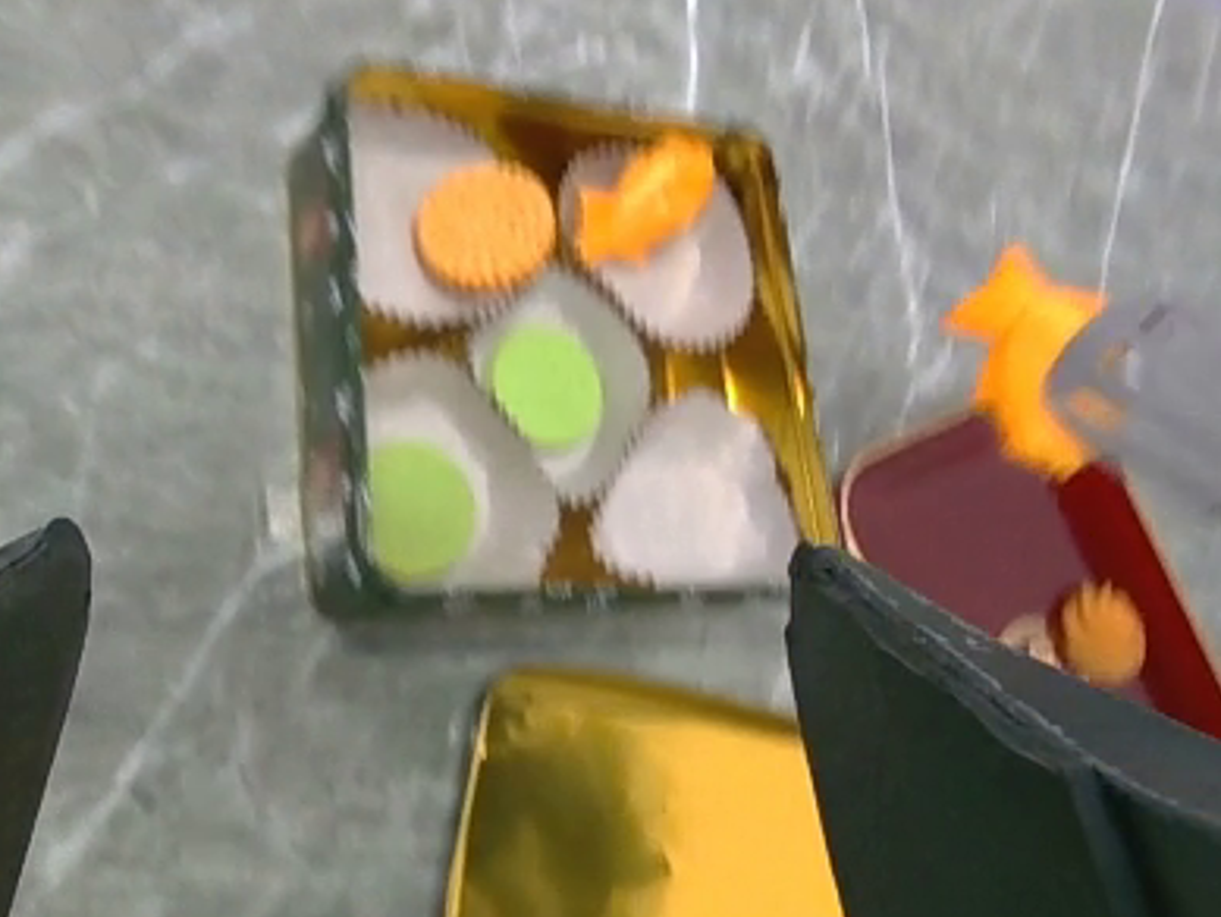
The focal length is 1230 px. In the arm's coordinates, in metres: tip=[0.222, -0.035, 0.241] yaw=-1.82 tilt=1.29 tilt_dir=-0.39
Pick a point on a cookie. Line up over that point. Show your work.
Cookie: pixel (1024, 359)
Going straight down, the gripper lands at: (89, 750)
Gap right in the image: about 0.209 m
Gap up in the image: about 0.103 m
Image right, in the arm's axes = (cos(yaw), sin(yaw)) = (cos(-1.82), sin(-1.82)) = (-0.247, -0.969)
Image up, in the arm's axes = (-sin(yaw), cos(yaw)) = (0.969, -0.247)
Move = gap right * image right + gap up * image up = 0.209 * (-0.247, -0.969) + 0.103 * (0.969, -0.247) = (0.048, -0.228) m
Goal = tip + move = (0.222, -0.035) + (0.048, -0.228) = (0.270, -0.263) m
Length of the move = sqrt(0.048^2 + (-0.228)^2) = 0.233 m
Already lined up (within 0.02 m)? 0.233 >= 0.02, so no
